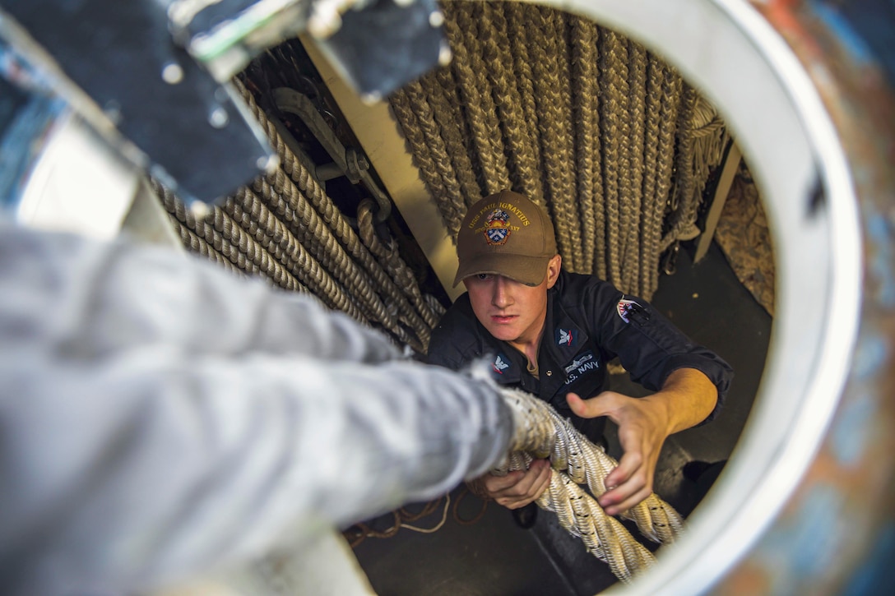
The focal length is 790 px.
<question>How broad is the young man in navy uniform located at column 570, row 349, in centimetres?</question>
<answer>52.4</answer>
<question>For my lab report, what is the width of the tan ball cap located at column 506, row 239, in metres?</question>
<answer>0.172</answer>
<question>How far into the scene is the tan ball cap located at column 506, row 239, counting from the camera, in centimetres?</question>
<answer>136.4</answer>
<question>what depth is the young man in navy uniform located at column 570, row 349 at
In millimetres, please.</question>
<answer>1477</answer>
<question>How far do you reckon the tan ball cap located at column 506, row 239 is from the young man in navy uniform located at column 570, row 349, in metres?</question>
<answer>0.262</answer>
